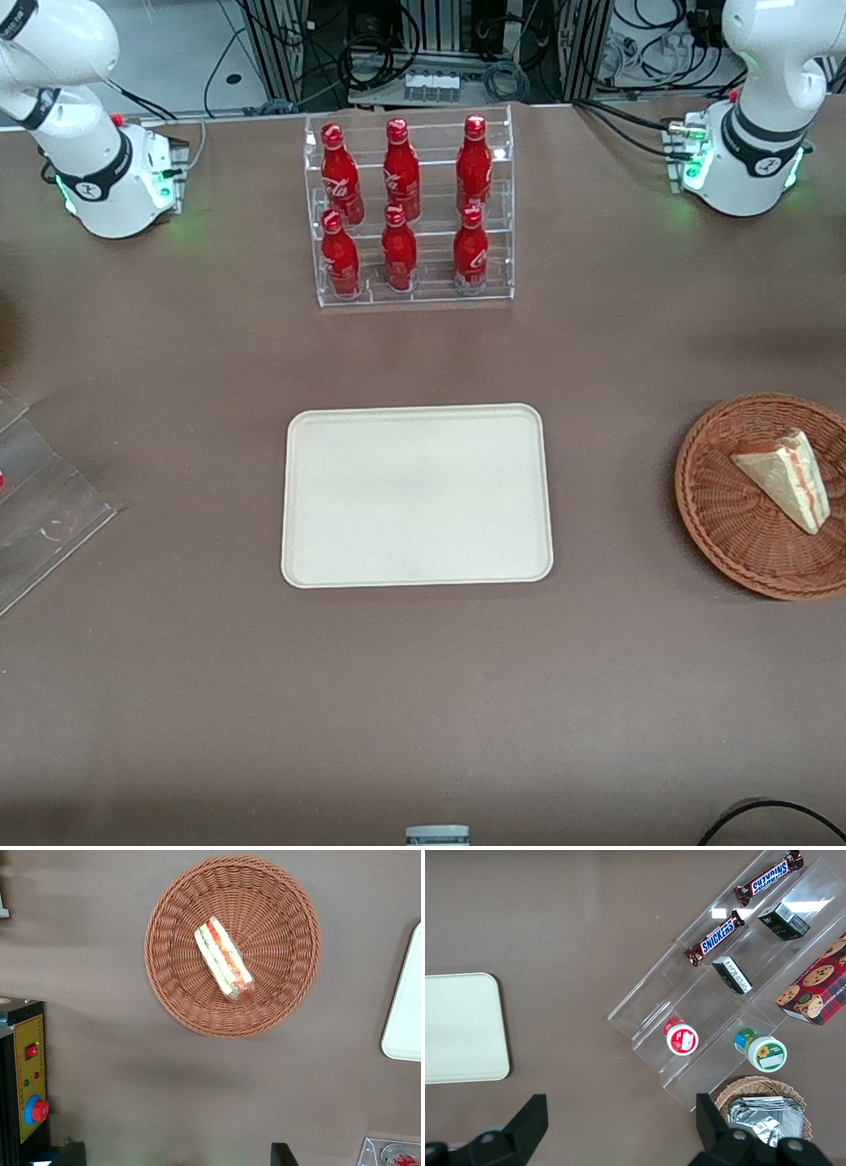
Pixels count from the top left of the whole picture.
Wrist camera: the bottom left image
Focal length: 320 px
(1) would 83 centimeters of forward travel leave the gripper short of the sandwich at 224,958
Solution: No.
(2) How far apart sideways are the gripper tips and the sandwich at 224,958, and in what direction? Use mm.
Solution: Approximately 45 millimeters to the right.
